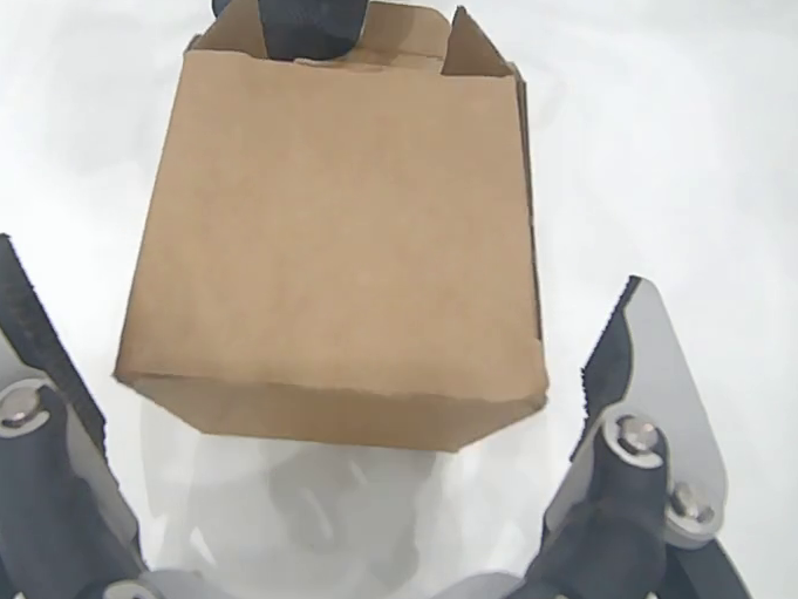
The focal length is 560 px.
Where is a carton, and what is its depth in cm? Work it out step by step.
Pixel: (336, 233)
Opposite edges: (149, 207), (533, 237)
Size in pixels = √((533 - 149)² + (237 - 207)²) = 385 px
Physical size ≈ 7.9 cm
Distance from the camera = focal length · physical size / size in pixels = 560 · 7.9 / 385 = 11.5 cm
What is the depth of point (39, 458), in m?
0.074
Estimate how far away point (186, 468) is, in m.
0.169
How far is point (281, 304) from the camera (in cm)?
10.5
